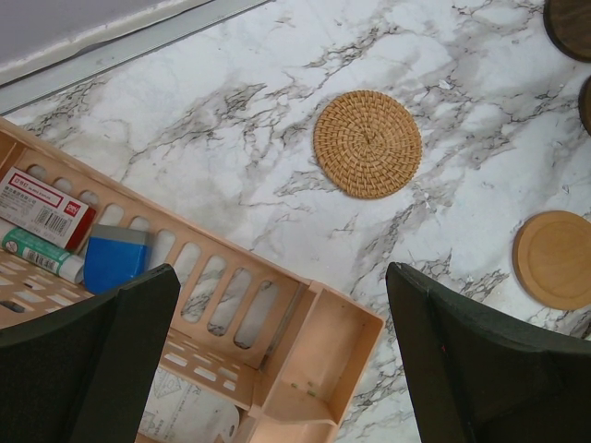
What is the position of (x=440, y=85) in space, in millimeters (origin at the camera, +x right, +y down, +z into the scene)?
(134, -134, 341)

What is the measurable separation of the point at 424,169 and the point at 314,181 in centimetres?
10.2

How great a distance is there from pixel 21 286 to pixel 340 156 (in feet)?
0.815

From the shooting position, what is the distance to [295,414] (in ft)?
0.771

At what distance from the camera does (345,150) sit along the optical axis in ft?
1.045

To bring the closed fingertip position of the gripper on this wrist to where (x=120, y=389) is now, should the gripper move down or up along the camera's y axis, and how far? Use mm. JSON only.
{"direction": "down", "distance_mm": 28}

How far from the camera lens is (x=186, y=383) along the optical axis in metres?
0.273

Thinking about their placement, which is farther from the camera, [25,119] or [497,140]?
[497,140]

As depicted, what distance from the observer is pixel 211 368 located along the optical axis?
0.798ft

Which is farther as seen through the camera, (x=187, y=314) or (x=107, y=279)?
(x=187, y=314)

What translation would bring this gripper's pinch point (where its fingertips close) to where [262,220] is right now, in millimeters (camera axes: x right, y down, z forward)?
(-24, -24, 161)

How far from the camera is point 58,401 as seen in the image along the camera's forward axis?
2.95 inches

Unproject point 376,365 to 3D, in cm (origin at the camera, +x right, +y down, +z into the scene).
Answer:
(6.5, 11.7, 30.4)

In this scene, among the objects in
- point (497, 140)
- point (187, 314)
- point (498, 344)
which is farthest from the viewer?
point (497, 140)

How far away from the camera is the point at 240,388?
23.3 centimetres

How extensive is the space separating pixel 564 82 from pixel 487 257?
19.6 cm

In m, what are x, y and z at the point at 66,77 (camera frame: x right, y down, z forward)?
(-0.205, -0.130, 0.314)

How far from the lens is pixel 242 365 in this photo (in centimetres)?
28.4

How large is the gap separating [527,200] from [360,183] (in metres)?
0.162

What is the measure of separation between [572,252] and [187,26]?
40.8 centimetres

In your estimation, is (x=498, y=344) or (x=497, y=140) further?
(x=497, y=140)

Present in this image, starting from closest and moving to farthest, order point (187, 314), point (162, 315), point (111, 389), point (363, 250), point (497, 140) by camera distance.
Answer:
point (111, 389) < point (162, 315) < point (187, 314) < point (363, 250) < point (497, 140)

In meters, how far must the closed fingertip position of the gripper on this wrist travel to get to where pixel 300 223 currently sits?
0.165

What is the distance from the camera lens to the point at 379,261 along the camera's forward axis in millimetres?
315

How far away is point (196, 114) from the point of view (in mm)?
317

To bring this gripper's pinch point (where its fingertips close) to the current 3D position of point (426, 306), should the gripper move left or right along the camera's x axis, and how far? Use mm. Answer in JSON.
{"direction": "right", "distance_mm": 45}
